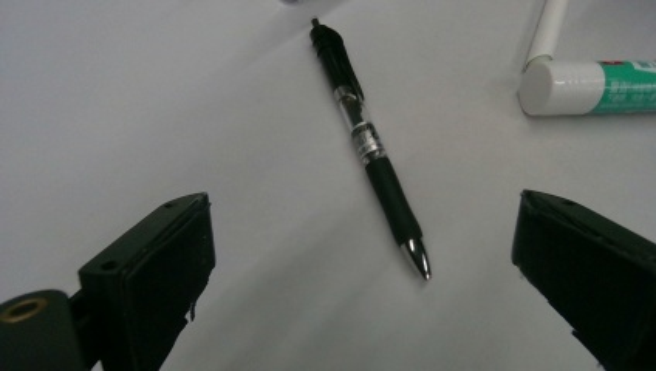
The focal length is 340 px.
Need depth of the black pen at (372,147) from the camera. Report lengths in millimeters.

about 151 millimeters

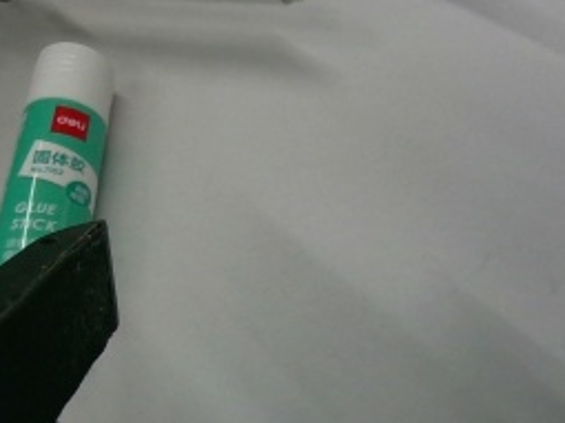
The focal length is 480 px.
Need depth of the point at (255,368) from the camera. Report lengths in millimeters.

about 127 millimeters

